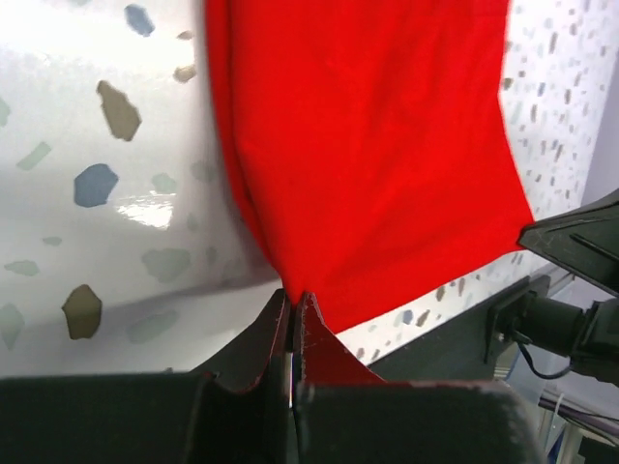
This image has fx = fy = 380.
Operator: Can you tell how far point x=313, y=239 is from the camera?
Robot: The depth is 18.3cm.
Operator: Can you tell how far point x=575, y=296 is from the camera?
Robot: The depth is 69.1cm.
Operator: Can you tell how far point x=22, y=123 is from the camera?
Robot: The depth is 10.9cm.
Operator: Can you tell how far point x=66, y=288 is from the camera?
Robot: The depth is 12.7cm.
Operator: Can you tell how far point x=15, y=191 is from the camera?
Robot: The depth is 11.2cm.
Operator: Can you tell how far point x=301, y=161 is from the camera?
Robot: The depth is 17.4cm.
